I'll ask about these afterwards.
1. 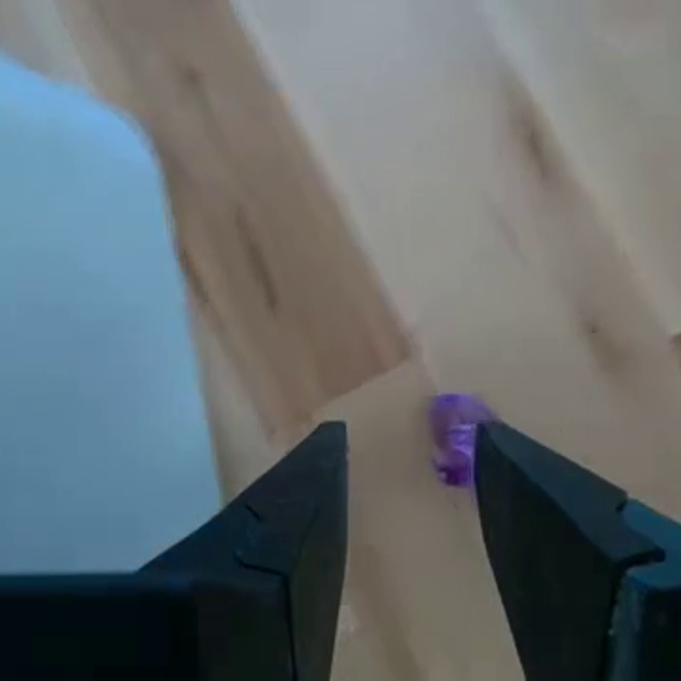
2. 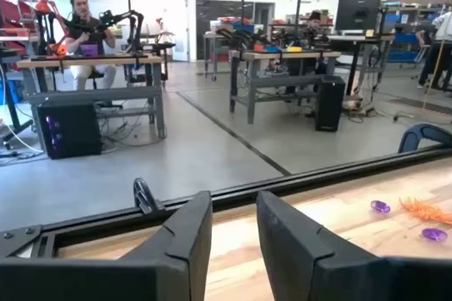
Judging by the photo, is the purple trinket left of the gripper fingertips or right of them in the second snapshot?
right

